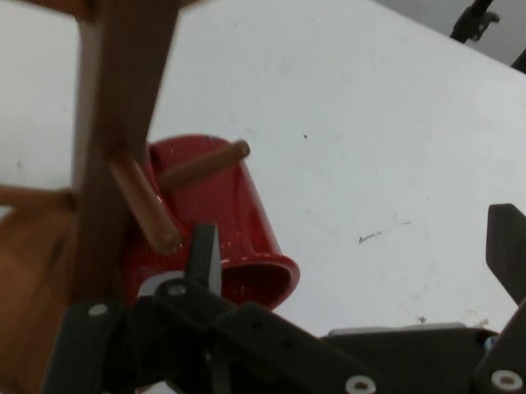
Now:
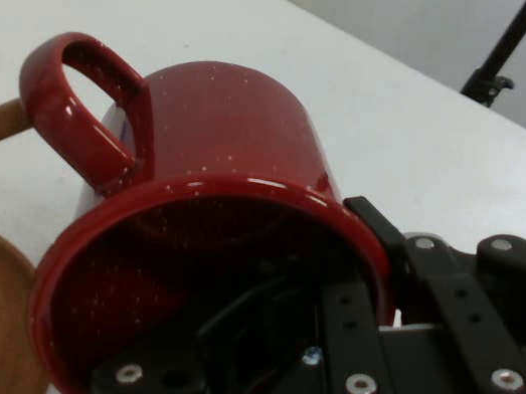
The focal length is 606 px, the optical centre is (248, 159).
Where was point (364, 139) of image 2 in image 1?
[385, 91]
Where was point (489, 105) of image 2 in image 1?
[478, 38]
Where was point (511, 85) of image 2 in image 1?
[497, 19]
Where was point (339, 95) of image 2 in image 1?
[362, 55]
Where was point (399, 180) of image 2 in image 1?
[415, 123]
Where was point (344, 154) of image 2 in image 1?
[371, 106]
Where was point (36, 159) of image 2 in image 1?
hidden
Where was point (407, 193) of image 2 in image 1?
[422, 134]
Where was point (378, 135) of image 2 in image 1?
[396, 86]
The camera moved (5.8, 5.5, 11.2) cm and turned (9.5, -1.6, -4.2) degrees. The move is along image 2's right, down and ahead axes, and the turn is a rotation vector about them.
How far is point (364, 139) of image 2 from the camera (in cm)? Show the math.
Same point in image 1: (385, 91)
Lens distortion: small
With the camera's turn undone = (385, 91) rotated by (-9.5, 1.6, 4.2) degrees = (403, 202)
Shift in y = 202 - 139 = 63 px
Pixels from centre = 202 - 159 = 43 px
Depth = (focal length × move down - pixels from centre × move ahead) / shift = (606 × 5.5 - 43 × 11.2) / 63 = (3333 - 481.6) / 63 = 2851.4 / 63 = 45.3 cm
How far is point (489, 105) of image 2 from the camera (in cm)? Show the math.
Same point in image 1: (478, 38)
Lens distortion: small
With the camera's turn undone = (478, 38) rotated by (-9.5, 1.6, 4.2) degrees = (498, 157)
Shift in y = 157 - 105 = 52 px
Pixels from centre = 157 - 159 = -2 px
Depth = (focal length × move down - pixels from centre × move ahead) / shift = (606 × 5.5 - (-2) × 11.2) / 52 = (3333 - (-22.4)) / 52 = 3355.4 / 52 = 64.5 cm
